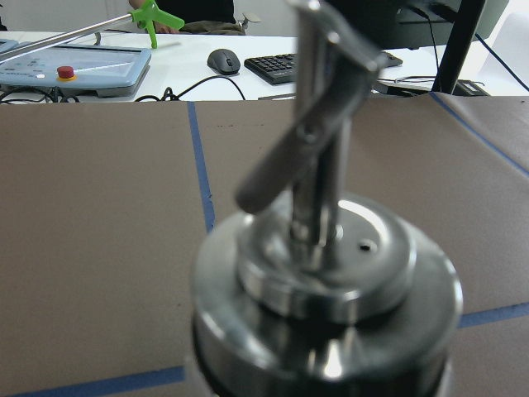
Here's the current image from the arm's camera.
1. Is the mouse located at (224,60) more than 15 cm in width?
Nope.
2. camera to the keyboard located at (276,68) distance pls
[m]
0.935 m.
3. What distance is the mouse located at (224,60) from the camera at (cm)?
92.9 cm.
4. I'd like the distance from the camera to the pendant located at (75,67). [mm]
794 mm.
